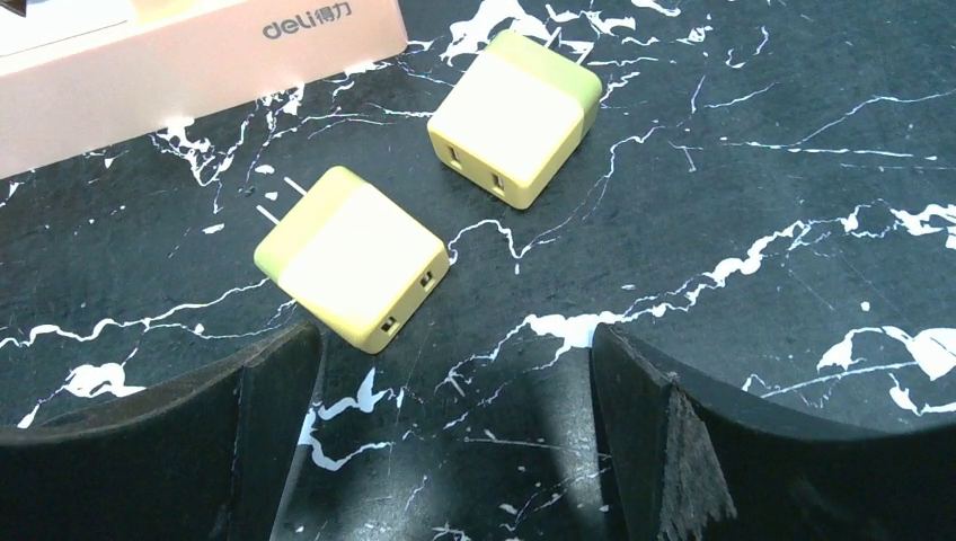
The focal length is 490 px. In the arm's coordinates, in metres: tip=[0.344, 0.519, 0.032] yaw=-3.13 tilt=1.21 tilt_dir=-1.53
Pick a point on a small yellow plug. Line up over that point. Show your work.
Small yellow plug: at (350, 254)
Going straight down, the gripper lands at: (457, 340)
Offset right in the image ≈ -0.028 m
Offset up in the image ≈ 0.020 m
Image right, in the arm's axes = (cos(yaw), sin(yaw)) = (cos(-3.13), sin(-3.13)) = (-1.000, -0.012)
Image up, in the arm's axes = (-sin(yaw), cos(yaw)) = (0.012, -1.000)
Move = offset right · image right + offset up · image up = -0.028 · (-1.000, -0.012) + 0.020 · (0.012, -1.000) = (0.028, -0.020) m
Goal = tip + move = (0.344, 0.519) + (0.028, -0.020) = (0.372, 0.499) m
Distance to move = √(0.028² + (-0.020)²) = 0.034 m
Lined up to begin with (within 0.02 m)? 0.034 ≥ 0.02, so no
